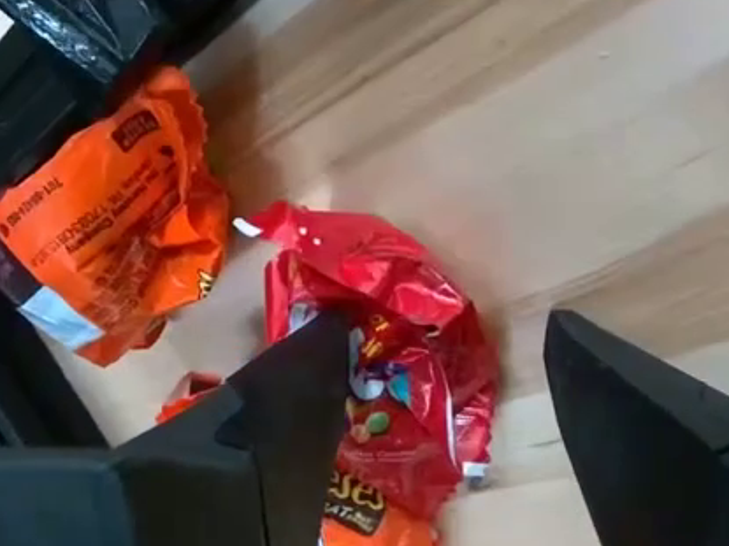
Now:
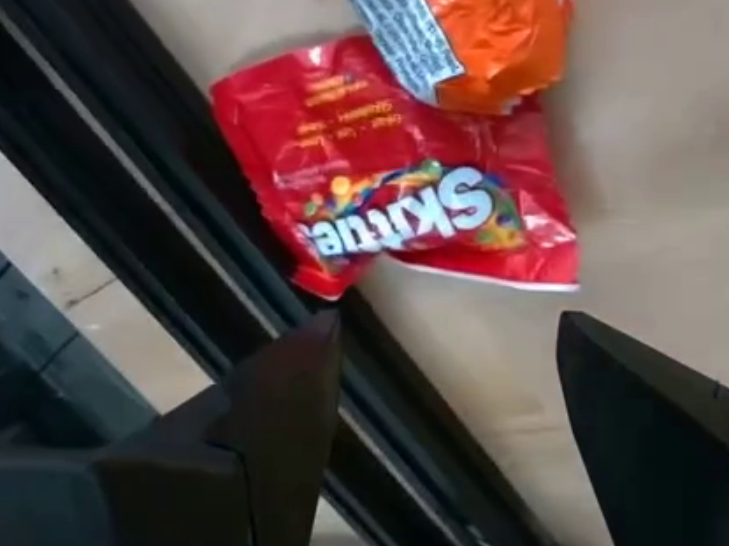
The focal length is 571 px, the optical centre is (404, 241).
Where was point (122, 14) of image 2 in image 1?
[76, 432]
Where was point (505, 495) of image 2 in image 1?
out of view
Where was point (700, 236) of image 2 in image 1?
out of view
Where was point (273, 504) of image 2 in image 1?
on the gripper
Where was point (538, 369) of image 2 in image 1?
out of view
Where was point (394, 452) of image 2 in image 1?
out of view
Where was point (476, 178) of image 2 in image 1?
out of view
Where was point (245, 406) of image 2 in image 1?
on the gripper
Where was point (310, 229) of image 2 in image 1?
out of view
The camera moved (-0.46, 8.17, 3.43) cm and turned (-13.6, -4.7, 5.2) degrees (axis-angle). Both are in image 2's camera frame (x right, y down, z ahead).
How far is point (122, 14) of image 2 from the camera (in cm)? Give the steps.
Match in image 1: (76, 432)
Lens distortion: small
Corrected for the turn = (76, 432) rotated by (13.6, 4.7, -5.2) degrees = (161, 309)
Disparity in y = 309 − 14 = 295 px
Pixels from centre = 309 − 241 = 68 px
Depth = (focal length × move down − pixels from centre × move ahead) / disparity = (571 × 8.17 − 68 × 3.43) / 295 = (4665.07 − 233.24) / 295 = 4431.83 / 295 = 15.0 cm
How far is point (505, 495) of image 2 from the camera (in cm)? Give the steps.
Match in image 1: out of view, so can't triangulate
Estimated depth ≈ 20.6 cm
